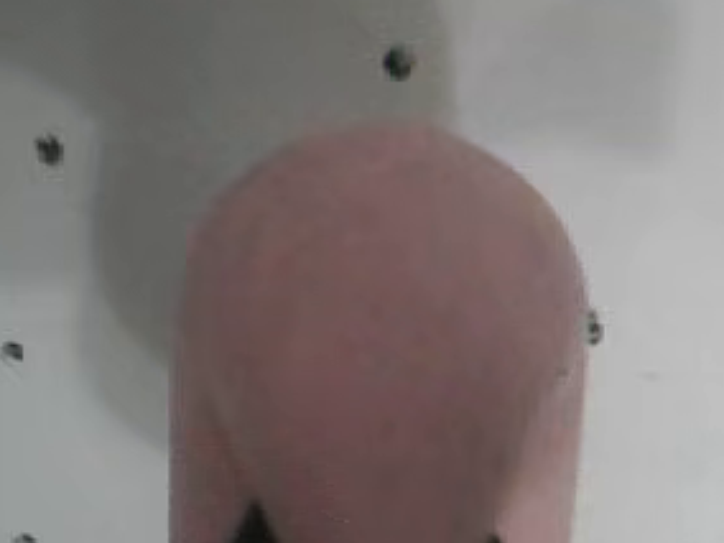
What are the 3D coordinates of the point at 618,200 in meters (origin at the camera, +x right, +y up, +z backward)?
(0.039, 0.011, -0.198)

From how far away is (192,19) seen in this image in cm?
19.1

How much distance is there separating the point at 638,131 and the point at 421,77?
0.034 m

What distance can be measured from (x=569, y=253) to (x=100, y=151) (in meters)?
0.073

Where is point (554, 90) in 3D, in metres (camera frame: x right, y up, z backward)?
(0.029, 0.027, -0.194)

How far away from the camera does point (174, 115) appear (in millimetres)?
195

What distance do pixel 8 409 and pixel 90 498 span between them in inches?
0.76

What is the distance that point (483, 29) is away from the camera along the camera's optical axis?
191 mm

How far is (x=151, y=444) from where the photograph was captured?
20.8cm

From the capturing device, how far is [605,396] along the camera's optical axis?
8.13 inches

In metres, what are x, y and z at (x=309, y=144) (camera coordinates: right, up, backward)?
(-0.008, 0.019, -0.196)

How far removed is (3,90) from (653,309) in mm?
104

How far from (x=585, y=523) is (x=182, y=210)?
8.1cm

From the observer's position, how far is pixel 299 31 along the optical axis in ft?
0.628

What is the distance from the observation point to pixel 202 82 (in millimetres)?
193

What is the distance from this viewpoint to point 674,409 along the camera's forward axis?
207 millimetres

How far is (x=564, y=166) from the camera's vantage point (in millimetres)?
197

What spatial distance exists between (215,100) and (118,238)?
0.026 meters
